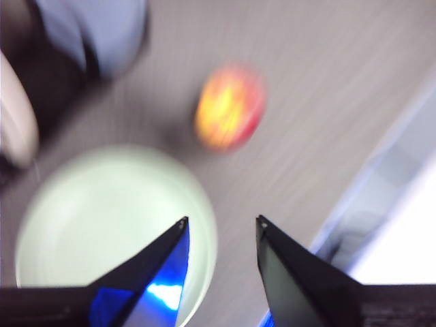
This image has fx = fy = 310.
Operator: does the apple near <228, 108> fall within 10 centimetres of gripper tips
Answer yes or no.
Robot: No
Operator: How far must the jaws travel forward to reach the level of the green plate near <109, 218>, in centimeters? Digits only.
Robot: 19.2
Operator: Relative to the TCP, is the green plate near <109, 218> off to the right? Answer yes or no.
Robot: No
